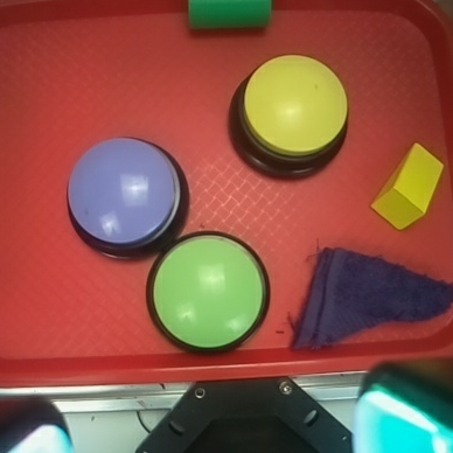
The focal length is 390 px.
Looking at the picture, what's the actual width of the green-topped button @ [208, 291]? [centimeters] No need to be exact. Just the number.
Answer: 8
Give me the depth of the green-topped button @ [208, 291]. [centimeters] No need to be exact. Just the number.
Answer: 25
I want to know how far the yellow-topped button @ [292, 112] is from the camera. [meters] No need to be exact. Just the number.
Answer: 0.25
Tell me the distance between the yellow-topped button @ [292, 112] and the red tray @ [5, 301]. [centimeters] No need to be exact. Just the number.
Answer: 24
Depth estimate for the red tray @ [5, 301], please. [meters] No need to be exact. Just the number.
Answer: 0.28
